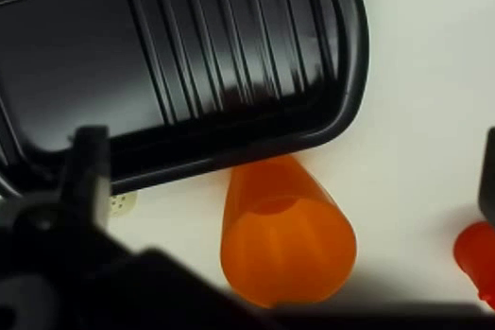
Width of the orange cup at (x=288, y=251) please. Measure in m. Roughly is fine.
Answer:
My estimate is 0.07 meters.
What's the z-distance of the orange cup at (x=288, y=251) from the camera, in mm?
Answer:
About 442 millimeters.
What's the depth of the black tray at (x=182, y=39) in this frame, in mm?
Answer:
Roughly 431 millimeters.
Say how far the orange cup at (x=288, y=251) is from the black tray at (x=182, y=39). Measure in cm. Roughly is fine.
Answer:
Approximately 15 centimeters.
